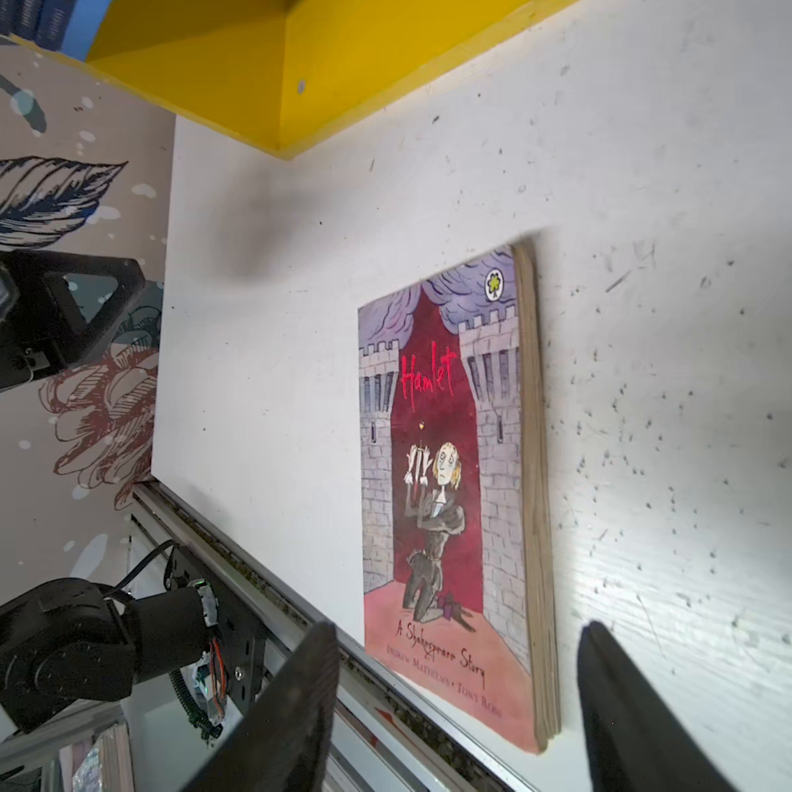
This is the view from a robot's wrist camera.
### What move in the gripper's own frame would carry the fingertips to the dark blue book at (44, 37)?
218 mm left, 138 mm up, 233 mm forward

